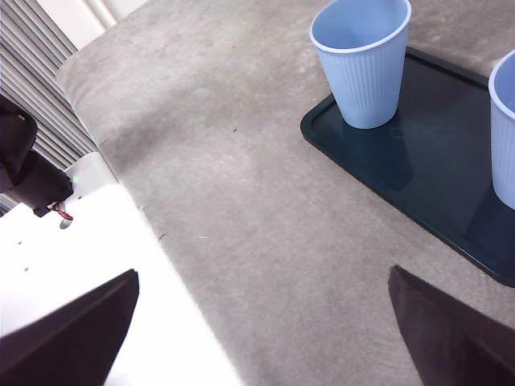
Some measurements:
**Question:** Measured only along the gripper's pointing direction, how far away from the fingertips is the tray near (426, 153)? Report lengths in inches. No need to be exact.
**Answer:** About 9 in, forward only.

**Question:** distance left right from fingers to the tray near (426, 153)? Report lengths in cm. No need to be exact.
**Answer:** 15 cm right, roughly.

